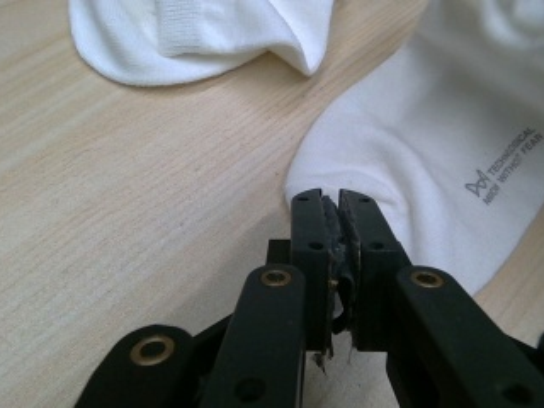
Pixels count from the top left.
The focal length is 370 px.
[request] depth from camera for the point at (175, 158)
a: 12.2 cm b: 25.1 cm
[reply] a: 12.2 cm
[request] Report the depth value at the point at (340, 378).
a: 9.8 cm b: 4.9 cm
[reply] a: 9.8 cm
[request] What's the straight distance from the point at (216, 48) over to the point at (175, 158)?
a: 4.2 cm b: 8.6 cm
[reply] a: 4.2 cm
